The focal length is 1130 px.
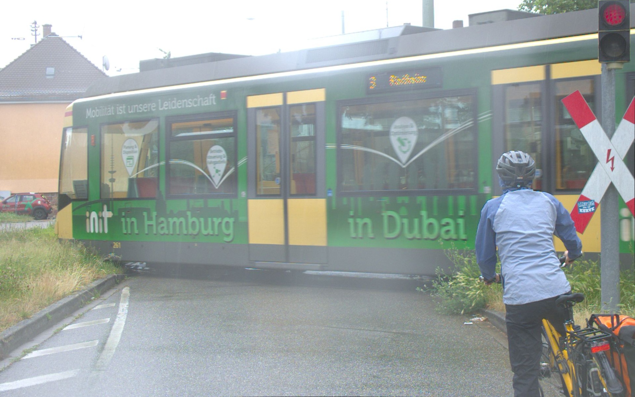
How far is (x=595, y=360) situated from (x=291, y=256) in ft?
34.2

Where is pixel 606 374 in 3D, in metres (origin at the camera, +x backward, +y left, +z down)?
(-5.38, -1.38, 0.85)

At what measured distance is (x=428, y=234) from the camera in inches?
552

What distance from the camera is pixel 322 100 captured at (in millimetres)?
15378

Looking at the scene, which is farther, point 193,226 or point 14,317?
point 193,226

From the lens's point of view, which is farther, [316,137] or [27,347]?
[316,137]

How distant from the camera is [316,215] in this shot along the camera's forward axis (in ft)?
50.4

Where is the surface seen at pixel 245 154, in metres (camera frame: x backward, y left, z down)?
(-16.41, 1.01, -0.58)

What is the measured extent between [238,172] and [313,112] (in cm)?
172

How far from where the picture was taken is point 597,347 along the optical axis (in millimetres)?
5578

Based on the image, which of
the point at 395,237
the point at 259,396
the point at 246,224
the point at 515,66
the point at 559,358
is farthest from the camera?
the point at 246,224

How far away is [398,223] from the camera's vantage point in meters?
14.4

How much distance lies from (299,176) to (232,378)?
9.89 metres

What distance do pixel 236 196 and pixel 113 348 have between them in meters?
6.57

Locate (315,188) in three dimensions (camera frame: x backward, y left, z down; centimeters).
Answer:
(-1534, 1, -8)

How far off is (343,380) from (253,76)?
341 inches

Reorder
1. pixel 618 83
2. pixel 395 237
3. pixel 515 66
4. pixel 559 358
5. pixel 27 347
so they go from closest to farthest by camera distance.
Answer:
pixel 559 358 → pixel 27 347 → pixel 618 83 → pixel 515 66 → pixel 395 237

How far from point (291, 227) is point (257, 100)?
6.25ft

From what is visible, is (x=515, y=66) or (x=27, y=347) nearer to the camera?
(x=27, y=347)

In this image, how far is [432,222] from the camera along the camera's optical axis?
45.9ft

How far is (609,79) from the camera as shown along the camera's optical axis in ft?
40.1

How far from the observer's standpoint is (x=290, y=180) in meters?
16.9

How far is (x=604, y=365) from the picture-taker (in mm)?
5342
